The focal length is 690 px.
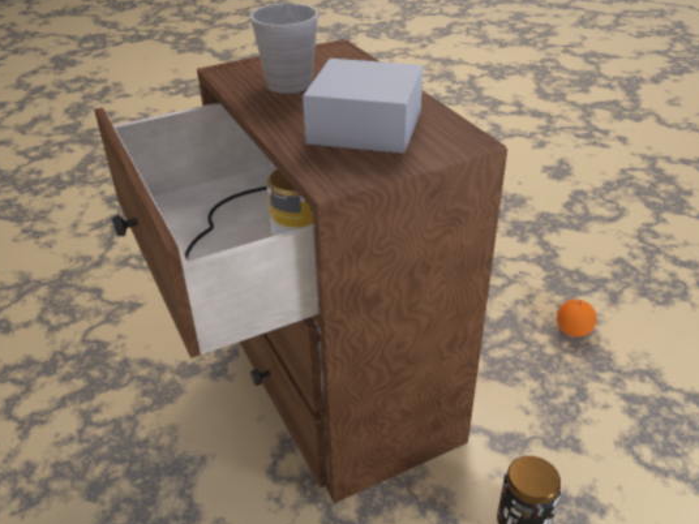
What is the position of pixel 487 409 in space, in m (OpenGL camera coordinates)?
(0.229, -0.247, -1.156)

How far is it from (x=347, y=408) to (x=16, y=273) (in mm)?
927

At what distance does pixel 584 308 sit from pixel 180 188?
739 mm

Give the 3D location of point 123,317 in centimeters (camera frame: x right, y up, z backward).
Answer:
(-44.5, -10.9, -135.8)

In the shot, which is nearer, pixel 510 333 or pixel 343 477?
pixel 343 477

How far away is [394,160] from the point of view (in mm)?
772

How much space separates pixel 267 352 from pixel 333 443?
0.659 ft

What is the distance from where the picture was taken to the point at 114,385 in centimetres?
121.6

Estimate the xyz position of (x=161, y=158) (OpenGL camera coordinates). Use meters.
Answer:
(-0.275, 0.151, -1.012)

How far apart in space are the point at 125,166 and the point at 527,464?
0.65 m

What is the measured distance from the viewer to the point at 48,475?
1.07 m

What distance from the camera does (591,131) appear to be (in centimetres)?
194.7

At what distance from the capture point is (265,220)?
980mm

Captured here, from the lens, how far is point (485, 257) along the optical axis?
87.3 cm

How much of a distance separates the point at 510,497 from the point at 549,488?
5.2cm

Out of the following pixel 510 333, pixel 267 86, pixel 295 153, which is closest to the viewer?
pixel 295 153

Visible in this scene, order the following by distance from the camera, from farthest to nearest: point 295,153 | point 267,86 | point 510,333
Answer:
point 510,333 → point 267,86 → point 295,153

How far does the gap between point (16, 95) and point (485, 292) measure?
1.90 m

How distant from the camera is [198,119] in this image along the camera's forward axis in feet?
3.30

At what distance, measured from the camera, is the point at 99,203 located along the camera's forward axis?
1694 millimetres

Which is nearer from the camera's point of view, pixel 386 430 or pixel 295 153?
pixel 295 153

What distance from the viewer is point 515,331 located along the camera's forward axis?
51.40 inches
